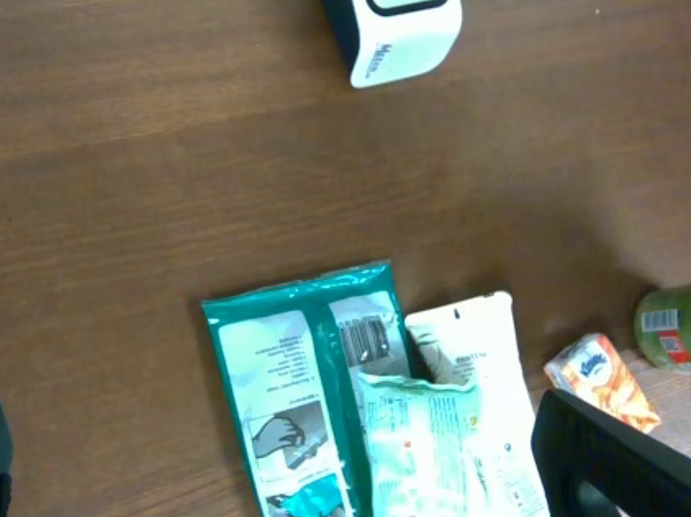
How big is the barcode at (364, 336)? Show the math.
Real span ~ 2.9 cm
Edges: (360, 319), (370, 361)
Apparent span = sqrt((370 - 360)**2 + (361 - 319)**2) = 43 px
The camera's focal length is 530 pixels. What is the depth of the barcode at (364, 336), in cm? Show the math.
Distance = focal length * real span / apparent span = 530 * 2.9 / 43 = 35.7 cm
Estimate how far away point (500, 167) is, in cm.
45.1
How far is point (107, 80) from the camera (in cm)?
40.6
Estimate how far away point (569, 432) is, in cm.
8.4
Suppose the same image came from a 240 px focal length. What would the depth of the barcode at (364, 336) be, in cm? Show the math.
Distance = focal length * real span / apparent span = 240 * 2.9 / 43 = 16.2 cm
